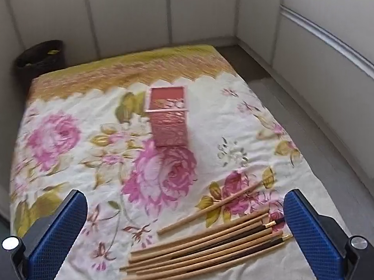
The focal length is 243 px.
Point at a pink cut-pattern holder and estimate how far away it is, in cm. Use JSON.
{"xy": [168, 117], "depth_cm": 44.1}
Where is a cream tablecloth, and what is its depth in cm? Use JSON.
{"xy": [77, 183], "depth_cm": 43.1}
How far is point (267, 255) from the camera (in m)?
0.33
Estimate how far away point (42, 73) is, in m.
0.85
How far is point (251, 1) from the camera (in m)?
1.12
